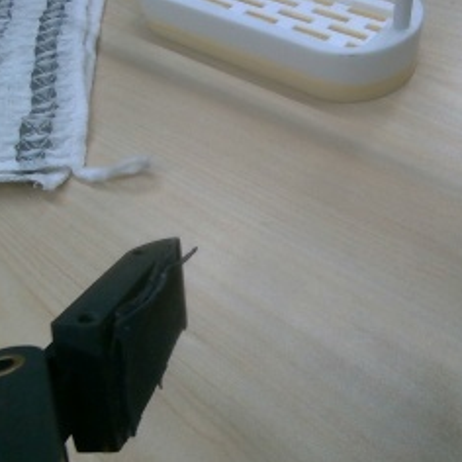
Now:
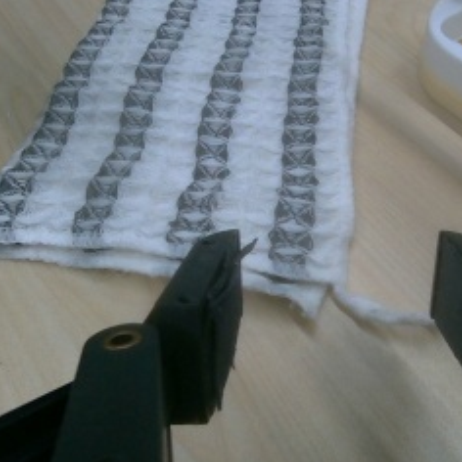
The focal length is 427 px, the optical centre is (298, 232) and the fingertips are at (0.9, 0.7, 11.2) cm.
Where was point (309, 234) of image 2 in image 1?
[48, 139]
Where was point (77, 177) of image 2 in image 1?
out of view
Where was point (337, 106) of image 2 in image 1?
[75, 54]
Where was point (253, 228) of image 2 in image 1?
[3, 146]
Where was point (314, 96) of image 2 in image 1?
[55, 52]
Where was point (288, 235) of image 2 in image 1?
[33, 144]
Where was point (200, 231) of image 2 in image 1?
out of view
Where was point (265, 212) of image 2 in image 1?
[13, 134]
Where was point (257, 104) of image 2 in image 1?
[10, 70]
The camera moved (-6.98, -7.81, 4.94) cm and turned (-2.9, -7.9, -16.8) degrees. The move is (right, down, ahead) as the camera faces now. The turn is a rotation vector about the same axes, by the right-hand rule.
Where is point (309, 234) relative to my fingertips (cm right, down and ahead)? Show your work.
In image 1: (48, 139)
Lens distortion: small
Corrected for the turn = (48, 139) rotated by (2.9, 7.9, 16.8) degrees = (155, 66)
Parallax in y = 66 - 234 = -168 px
Pixels from centre = 66 - 232 = -166 px
Depth = (focal length · move down - pixels from centre · move ahead) / parallax = (427 · (-7.81) - (-166) · 4.94) / (-168) = (-3334.87 - (-820.04)) / (-168) = -2514.83 / (-168) = 15.0 cm
Right of the camera = (x - centre x) · depth / focal length = (309 - 298) · 15.0 / 427 = 0.4 cm
Down from the camera = (y - centre y) · depth / focal length = (234 - 232) · 15.0 / 427 = 0.1 cm
From the fingertips = (right, down, depth) - fingertips = (0.4, 0.1, 15.0) - (0.9, 0.7, 11.2) = (-0.5, -0.6, 3.8) cm
Between the fingers? no
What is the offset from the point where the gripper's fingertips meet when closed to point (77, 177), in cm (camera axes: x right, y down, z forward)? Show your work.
In image 1: out of view, so can't triangulate
Depth ≈ 16.3 cm
Right of the camera = (x - centre x) · depth / focal length = (77 - 298) · 16.3 / 427 = -8.4 cm
Down from the camera = (y - centre y) · depth / focal length = (177 - 232) · 16.3 / 427 = -2.1 cm
From the fingertips = (right, down, depth) - fingertips = (-8.4, -2.1, 16.3) - (0.9, 0.7, 11.2) = (-9.3, -2.8, 5.1) cm
Between the fingers? no
